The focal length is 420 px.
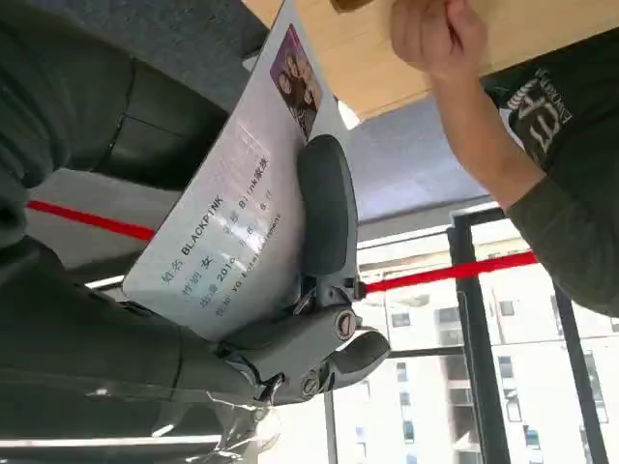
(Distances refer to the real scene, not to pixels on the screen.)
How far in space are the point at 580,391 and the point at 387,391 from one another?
140.9cm

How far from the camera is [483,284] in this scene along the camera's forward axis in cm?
324.5

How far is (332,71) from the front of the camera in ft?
1.762

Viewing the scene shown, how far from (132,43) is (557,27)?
4.590 feet

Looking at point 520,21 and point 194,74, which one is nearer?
point 520,21

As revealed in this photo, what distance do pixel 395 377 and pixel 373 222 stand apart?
4.277 feet

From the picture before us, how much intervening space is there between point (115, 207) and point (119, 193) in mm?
271

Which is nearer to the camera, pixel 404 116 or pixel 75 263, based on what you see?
pixel 404 116

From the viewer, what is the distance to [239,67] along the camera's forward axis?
1608 millimetres

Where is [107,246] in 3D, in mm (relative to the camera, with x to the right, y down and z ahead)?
(-1755, 122, 3656)

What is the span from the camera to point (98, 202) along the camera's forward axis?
2.770 meters

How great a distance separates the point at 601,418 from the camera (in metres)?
2.614

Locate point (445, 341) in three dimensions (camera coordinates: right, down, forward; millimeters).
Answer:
(1087, 879, 3318)

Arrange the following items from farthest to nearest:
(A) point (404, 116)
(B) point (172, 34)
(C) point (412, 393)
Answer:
(C) point (412, 393) → (A) point (404, 116) → (B) point (172, 34)

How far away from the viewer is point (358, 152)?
2.287 m

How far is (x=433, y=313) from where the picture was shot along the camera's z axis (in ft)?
11.286

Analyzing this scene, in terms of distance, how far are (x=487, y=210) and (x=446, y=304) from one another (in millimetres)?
838

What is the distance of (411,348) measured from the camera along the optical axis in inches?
135.96

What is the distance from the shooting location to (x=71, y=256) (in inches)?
153.78

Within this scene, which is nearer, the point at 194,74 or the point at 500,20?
the point at 500,20

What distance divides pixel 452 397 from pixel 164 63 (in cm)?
300.8

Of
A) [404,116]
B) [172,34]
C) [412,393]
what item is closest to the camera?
[172,34]

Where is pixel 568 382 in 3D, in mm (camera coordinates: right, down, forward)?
(1755, 1021, 2777)
